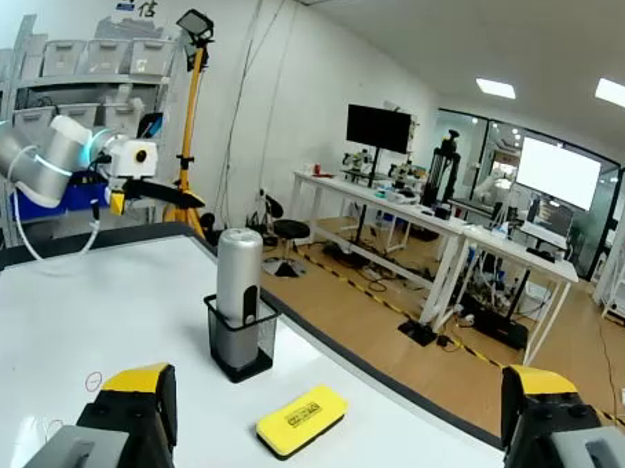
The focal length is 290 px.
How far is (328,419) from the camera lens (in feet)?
0.92

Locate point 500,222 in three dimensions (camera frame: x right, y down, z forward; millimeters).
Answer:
(1795, -129, 2369)

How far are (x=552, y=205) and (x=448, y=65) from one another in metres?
3.01

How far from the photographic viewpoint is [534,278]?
3.00 metres

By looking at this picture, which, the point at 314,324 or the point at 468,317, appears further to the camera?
the point at 468,317

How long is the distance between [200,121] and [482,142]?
5118mm

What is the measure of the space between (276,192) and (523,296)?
9.140ft

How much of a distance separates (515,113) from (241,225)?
5.34m

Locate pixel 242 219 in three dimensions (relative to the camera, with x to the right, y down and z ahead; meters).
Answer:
(-0.734, -0.154, 3.003)

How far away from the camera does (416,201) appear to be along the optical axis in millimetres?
2035

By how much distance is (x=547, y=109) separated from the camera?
11.019 feet

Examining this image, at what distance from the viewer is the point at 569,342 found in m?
1.71

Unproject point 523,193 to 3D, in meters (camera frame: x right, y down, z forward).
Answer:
(2.090, -0.432, 2.318)

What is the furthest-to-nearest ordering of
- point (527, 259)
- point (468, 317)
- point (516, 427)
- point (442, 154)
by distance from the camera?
1. point (442, 154)
2. point (468, 317)
3. point (527, 259)
4. point (516, 427)

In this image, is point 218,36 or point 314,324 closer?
point 314,324

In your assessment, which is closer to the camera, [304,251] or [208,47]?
[208,47]

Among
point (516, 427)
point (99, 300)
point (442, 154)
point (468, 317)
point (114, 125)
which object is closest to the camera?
point (516, 427)

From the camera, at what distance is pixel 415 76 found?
4364 millimetres

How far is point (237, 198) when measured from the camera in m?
2.87

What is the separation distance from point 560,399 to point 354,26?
396.7cm

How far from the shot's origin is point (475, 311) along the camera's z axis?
206.9 cm

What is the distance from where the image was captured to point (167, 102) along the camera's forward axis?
1651 millimetres

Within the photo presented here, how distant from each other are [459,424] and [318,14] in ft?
12.05
